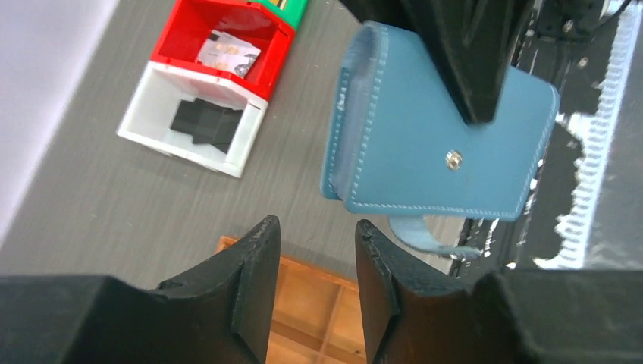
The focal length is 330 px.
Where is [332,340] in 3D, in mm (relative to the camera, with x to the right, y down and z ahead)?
(14, 200, 418)

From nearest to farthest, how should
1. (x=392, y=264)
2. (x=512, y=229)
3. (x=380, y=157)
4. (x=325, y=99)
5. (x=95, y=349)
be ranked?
(x=95, y=349) → (x=392, y=264) → (x=380, y=157) → (x=512, y=229) → (x=325, y=99)

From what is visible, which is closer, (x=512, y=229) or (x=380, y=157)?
(x=380, y=157)

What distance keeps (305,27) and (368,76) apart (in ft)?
1.524

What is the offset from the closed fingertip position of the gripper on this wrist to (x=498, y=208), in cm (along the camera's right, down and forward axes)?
(8.9, -0.6, 1.0)

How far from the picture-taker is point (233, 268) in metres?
0.087

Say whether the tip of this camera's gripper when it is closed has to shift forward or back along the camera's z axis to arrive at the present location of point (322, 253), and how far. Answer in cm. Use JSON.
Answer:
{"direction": "forward", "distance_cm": 30.0}

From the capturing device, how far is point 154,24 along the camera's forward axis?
597mm

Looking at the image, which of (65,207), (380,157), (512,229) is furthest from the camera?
(65,207)

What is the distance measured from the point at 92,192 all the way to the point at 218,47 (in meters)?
0.325

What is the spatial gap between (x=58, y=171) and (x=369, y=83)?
2.181ft

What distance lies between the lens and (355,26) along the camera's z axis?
1.673 ft

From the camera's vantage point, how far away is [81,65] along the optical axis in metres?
0.612

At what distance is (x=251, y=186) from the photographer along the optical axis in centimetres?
49.1

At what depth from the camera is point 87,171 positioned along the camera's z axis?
1.838 ft

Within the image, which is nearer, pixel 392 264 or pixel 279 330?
pixel 392 264

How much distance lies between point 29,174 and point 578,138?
87.0 cm

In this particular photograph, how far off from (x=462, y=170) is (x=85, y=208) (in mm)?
611

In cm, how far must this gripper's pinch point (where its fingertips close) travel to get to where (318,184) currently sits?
32.1

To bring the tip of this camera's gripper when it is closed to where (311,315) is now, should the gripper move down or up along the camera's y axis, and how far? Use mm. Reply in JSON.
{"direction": "down", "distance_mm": 155}

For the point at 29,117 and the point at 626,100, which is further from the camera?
the point at 29,117

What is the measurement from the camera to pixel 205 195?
50.4cm

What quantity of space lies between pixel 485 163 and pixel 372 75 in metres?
0.072

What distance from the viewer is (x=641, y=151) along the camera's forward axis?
39.3 centimetres

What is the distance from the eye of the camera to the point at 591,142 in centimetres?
40.6

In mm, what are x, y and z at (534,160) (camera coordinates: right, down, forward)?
(103, -11, 158)

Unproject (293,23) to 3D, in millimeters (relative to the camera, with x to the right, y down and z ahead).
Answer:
(-43, -244, 496)
